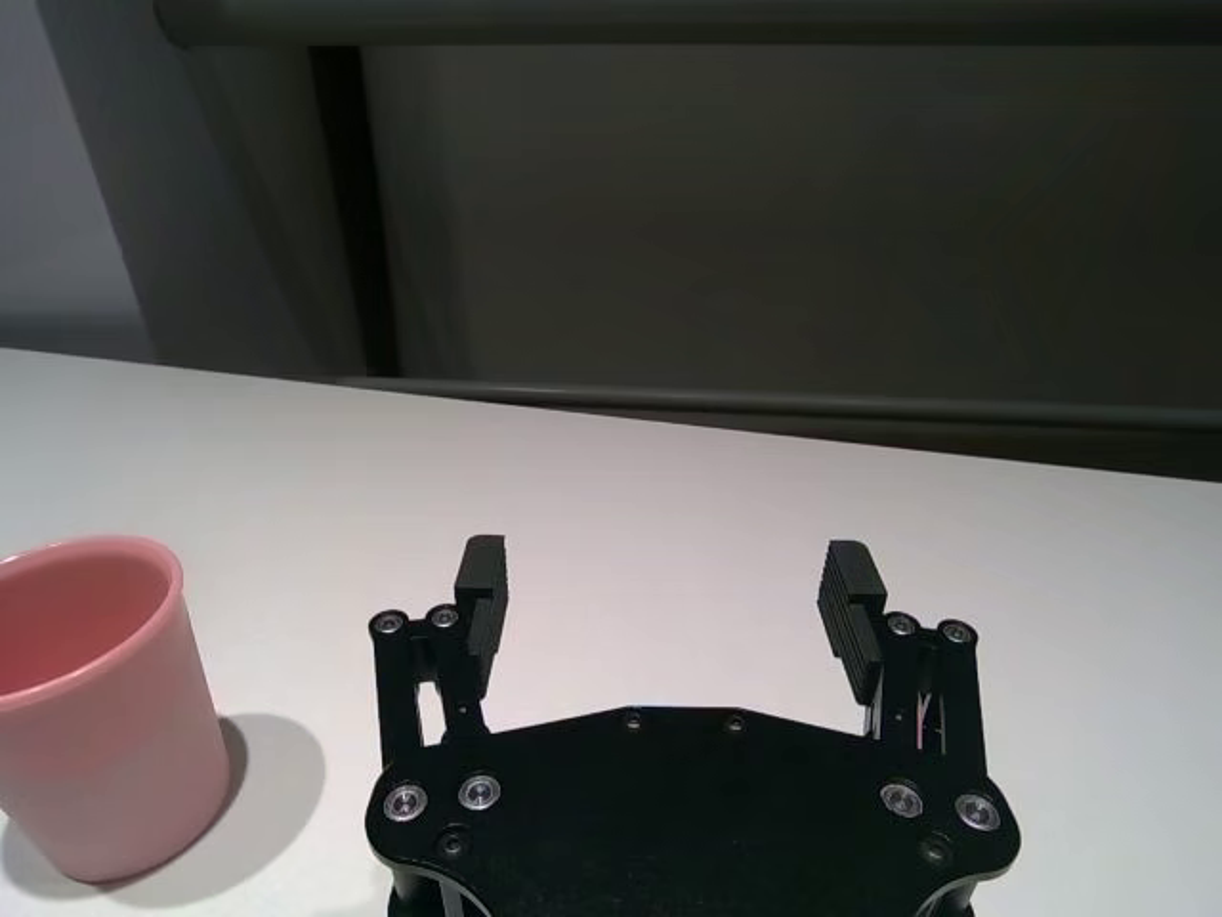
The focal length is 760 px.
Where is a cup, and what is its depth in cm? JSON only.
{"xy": [111, 746], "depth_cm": 19.7}
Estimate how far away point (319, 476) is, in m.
0.421
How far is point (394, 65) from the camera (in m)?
0.839
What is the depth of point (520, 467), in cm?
42.8
